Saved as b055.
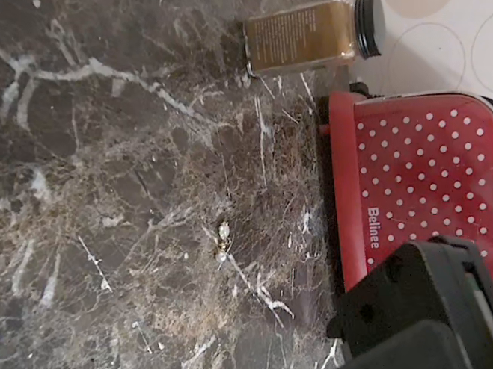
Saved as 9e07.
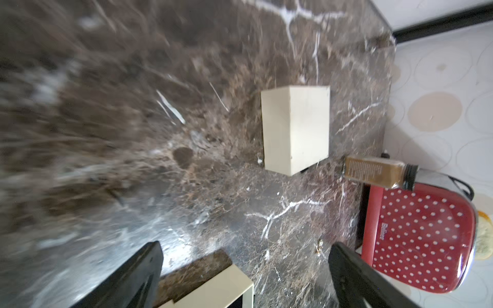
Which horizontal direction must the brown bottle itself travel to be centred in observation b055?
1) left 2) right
1) left

